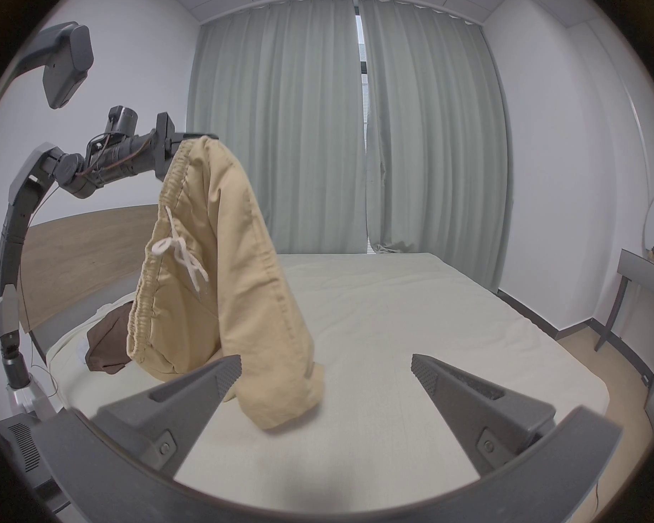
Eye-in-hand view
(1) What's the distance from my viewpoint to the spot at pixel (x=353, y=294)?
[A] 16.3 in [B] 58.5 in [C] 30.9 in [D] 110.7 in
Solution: C
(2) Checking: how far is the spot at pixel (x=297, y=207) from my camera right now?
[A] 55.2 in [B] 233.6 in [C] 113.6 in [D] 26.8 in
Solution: A
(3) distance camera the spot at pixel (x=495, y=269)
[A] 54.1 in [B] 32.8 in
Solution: A
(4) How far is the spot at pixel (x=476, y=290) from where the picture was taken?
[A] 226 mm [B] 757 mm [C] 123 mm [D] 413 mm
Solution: B
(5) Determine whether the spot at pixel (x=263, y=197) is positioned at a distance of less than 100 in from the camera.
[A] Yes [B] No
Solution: A
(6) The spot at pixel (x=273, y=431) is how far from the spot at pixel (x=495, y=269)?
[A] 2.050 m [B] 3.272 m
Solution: A
